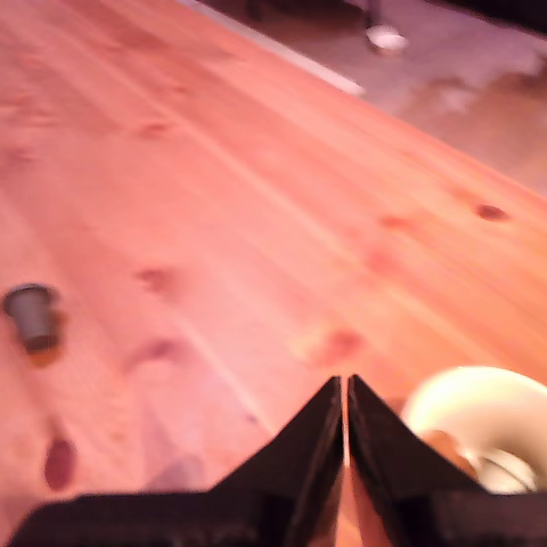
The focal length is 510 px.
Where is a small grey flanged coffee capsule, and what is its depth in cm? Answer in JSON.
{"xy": [26, 302], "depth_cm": 35.3}
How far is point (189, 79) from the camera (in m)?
0.626
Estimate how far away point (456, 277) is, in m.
0.397
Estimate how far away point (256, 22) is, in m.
2.449
